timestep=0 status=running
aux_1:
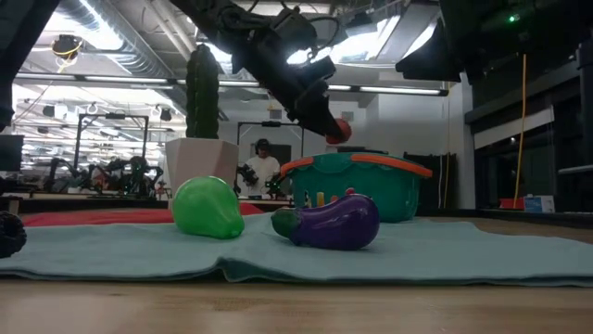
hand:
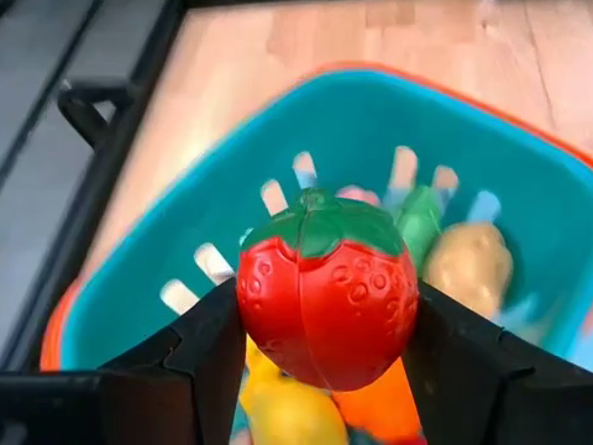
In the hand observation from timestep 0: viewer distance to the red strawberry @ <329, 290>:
79mm.
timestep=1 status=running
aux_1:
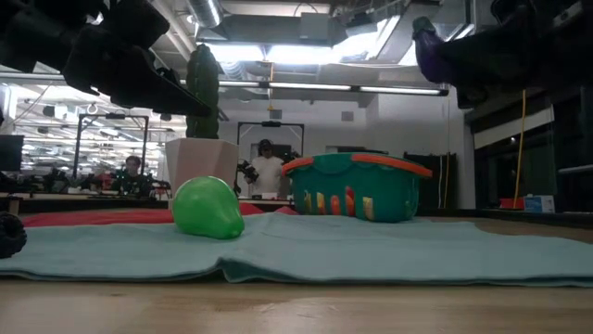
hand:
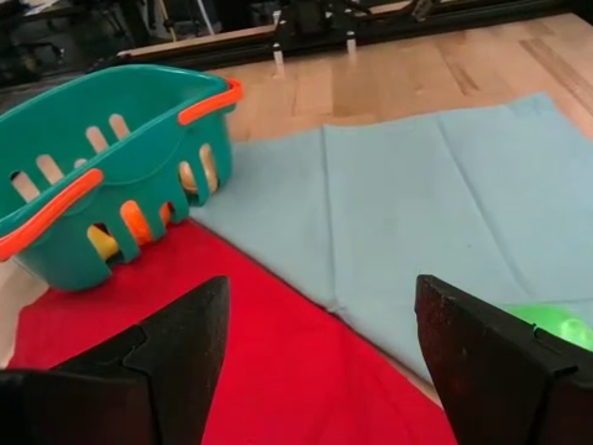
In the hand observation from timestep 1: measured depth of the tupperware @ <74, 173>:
241mm.
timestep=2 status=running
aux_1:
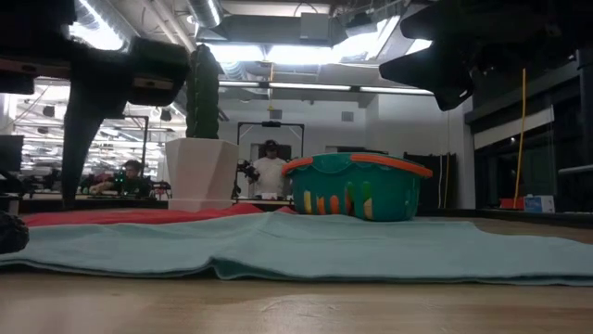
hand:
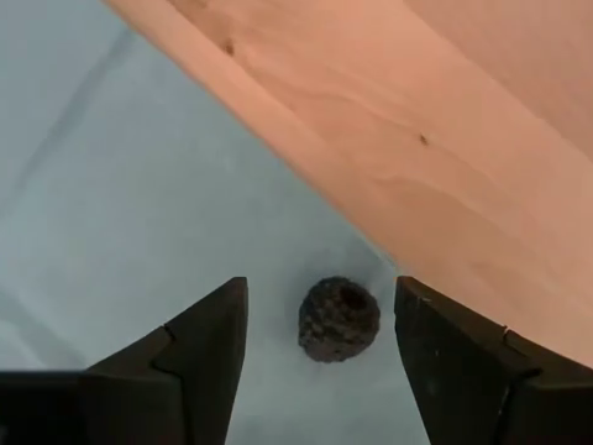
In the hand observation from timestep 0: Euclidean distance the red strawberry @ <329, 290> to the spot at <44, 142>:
1944mm.
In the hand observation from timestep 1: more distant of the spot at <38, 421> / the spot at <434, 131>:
The spot at <434, 131>.
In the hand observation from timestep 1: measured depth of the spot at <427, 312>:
97mm.
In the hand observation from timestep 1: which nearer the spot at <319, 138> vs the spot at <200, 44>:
The spot at <319, 138>.
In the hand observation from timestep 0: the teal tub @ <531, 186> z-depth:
190mm.
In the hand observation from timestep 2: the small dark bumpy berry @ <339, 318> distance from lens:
113mm.
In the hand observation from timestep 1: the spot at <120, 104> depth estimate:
395mm.
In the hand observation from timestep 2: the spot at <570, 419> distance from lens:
49mm.
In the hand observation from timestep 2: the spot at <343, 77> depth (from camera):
127mm.
